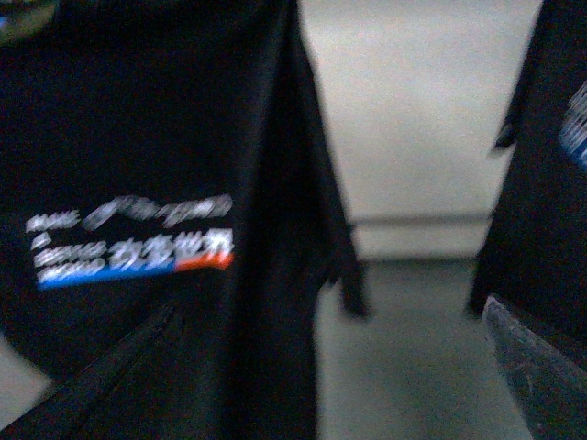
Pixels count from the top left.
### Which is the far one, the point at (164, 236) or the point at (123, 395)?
point at (164, 236)

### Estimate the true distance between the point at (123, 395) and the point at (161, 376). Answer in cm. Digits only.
1.5

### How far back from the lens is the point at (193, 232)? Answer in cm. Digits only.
34.6

